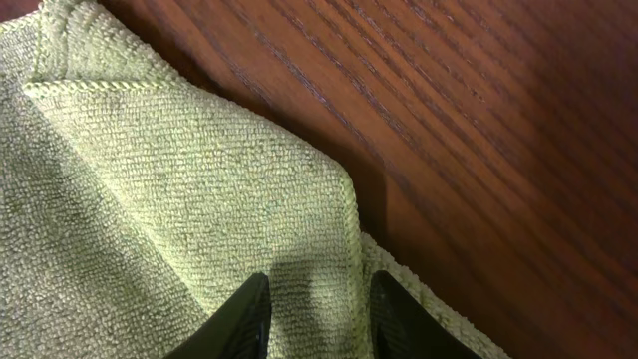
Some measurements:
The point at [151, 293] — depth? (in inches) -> 4.2 inches
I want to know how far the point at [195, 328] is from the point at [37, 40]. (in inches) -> 4.3 inches
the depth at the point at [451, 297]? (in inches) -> 4.4 inches
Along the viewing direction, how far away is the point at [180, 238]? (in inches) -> 3.7 inches
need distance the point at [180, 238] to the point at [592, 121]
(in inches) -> 5.4 inches
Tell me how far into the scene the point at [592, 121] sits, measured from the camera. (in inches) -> 4.2 inches
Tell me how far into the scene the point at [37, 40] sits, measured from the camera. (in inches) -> 4.2 inches
